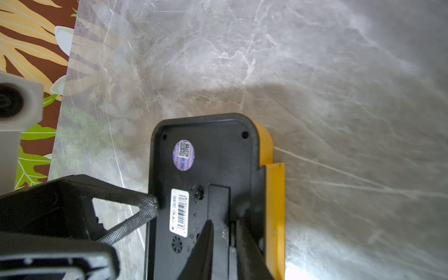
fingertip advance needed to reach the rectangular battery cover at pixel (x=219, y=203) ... 12 mm
